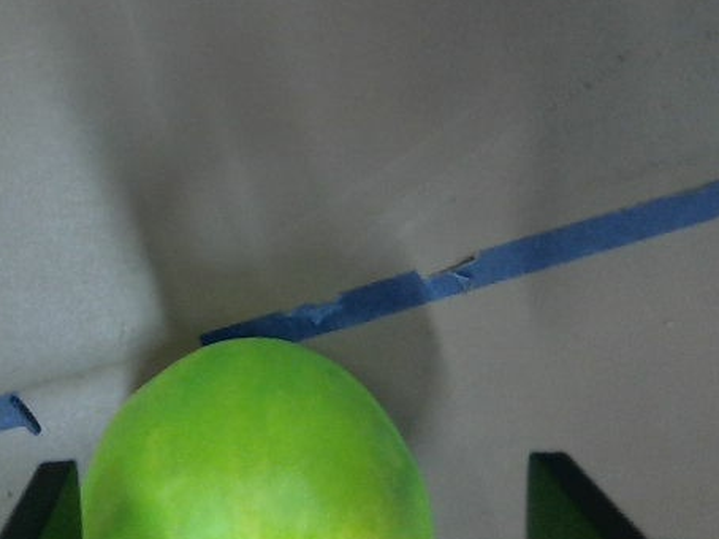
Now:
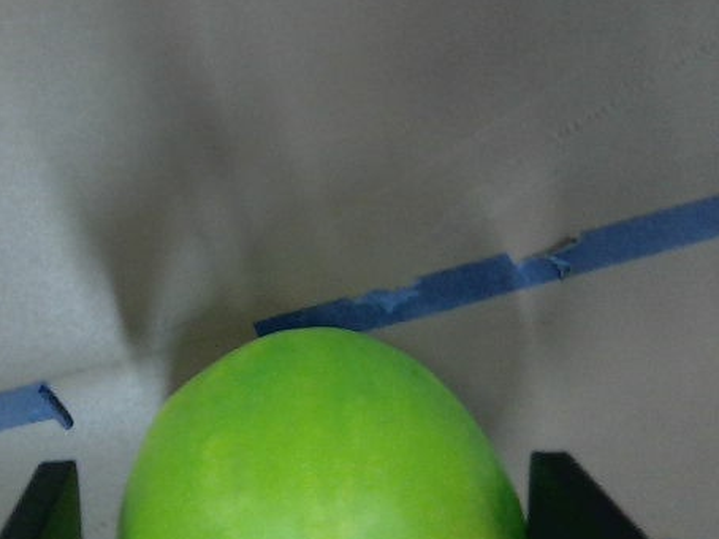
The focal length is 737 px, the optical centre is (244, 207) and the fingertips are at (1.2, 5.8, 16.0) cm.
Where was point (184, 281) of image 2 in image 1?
[137, 300]
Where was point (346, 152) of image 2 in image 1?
[274, 187]
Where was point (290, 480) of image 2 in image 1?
[217, 462]
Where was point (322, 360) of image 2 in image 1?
[251, 365]
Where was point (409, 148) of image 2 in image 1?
[328, 182]
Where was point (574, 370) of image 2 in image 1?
[480, 372]
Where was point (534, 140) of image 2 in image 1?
[434, 173]
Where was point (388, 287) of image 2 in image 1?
[315, 302]
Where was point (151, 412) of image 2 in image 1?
[110, 418]
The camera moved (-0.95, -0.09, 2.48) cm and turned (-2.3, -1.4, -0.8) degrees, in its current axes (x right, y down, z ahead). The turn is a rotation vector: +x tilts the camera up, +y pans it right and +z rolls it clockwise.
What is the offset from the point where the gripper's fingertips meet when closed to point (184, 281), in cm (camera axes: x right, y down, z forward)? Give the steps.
In image 1: (137, 300)
Lens distortion: small
Corrected for the turn = (137, 300) rotated by (2.3, 1.4, 0.8) degrees = (155, 268)
Disparity in x = 155 − 184 = -29 px
Pixels from centre = 155 − 244 = -89 px
Depth = (focal length × move right − pixels from centre × move ahead) / disparity = (737 × (-0.95) − (-89) × 2.48) / (-29) = (-700.15 − (-220.72)) / (-29) = -479.43 / (-29) = 16.5 cm
Right of the camera = (x − centre x) × depth / focal length = (184 − 244) × 16.5 / 737 = -1.3 cm
Down from the camera = (y − centre y) × depth / focal length = (281 − 207) × 16.5 / 737 = 1.7 cm
From the fingertips = (right, down, depth) − fingertips = (-1.3, 1.7, 16.5) − (1.2, 5.8, 16.0) = (-2.5, -4.1, 0.5) cm
Would the fingertips close on that exact spot? no
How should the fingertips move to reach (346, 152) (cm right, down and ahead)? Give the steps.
In image 1: (274, 187)
Lens distortion: small
Corrected for the turn = (274, 187) rotated by (2.3, 1.4, 0.8) degrees = (293, 158)
Disparity in x = 293 − 346 = -53 px
Pixels from centre = 293 − 244 = 49 px
Depth = (focal length × move right − pixels from centre × move ahead) / disparity = (737 × (-0.95) − 49 × 2.48) / (-53) = (-700.15 − 121.52) / (-53) = -821.67 / (-53) = 15.5 cm
Right of the camera = (x − centre x) × depth / focal length = (346 − 244) × 15.5 / 737 = 2.1 cm
Down from the camera = (y − centre y) × depth / focal length = (152 − 207) × 15.5 / 737 = -1.2 cm
From the fingertips = (right, down, depth) − fingertips = (2.1, -1.2, 15.5) − (1.2, 5.8, 16.0) = (0.9, -7.0, -0.5) cm
Would the fingertips close on that exact spot? no
